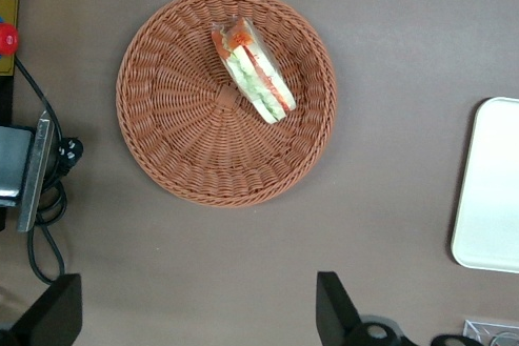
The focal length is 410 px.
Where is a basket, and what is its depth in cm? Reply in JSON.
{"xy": [198, 138], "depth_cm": 58.2}
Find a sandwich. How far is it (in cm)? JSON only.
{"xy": [250, 62], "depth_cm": 47.6}
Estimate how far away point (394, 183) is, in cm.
61.1
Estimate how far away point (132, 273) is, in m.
0.616
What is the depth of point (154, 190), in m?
0.603
